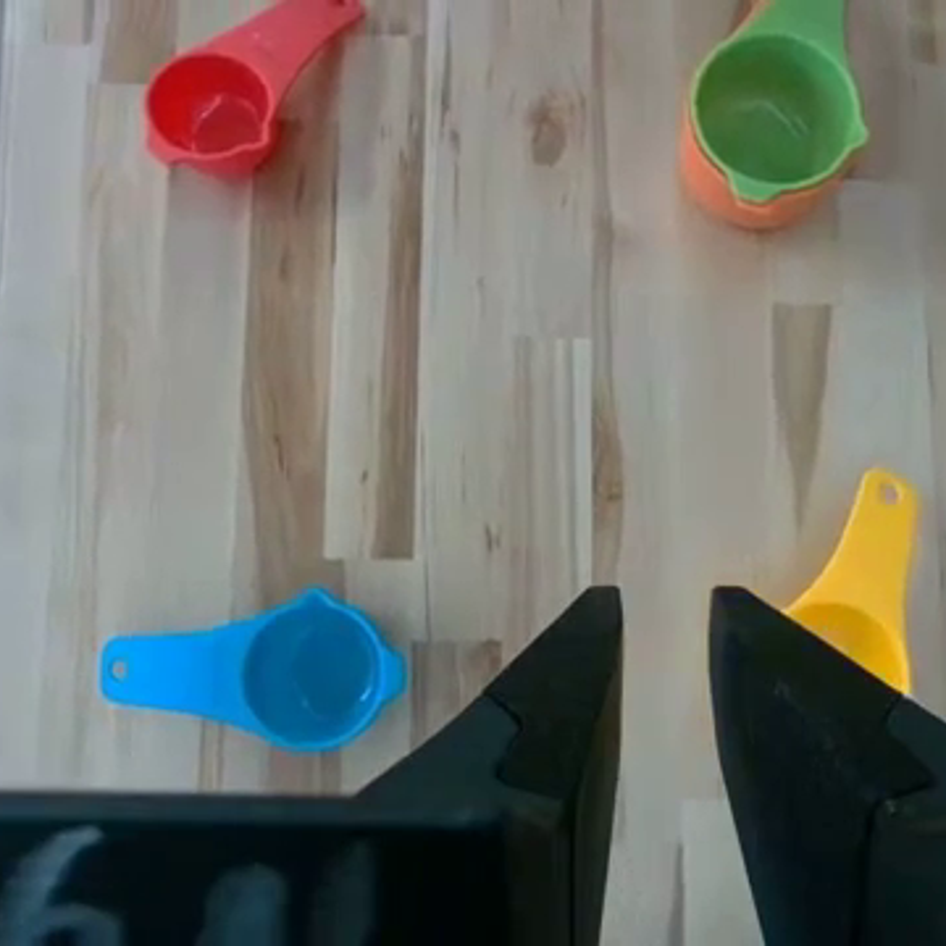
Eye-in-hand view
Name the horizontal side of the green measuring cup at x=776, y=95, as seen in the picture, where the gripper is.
left
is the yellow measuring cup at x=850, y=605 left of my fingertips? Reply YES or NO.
NO.
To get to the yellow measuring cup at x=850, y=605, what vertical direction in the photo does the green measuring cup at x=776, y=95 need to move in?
down
